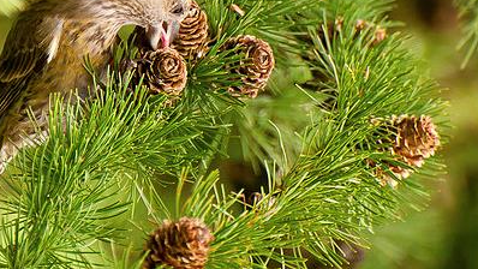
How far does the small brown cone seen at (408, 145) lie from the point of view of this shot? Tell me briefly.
I'd say 27.3 cm.
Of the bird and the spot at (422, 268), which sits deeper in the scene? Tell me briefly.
The spot at (422, 268), by depth.
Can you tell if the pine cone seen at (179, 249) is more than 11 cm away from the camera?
Yep.
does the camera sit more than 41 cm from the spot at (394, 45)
Nope.
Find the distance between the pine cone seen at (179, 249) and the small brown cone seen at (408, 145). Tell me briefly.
Approximately 9.8 cm.
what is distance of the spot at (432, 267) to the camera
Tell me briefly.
I'd say 31.2 cm.
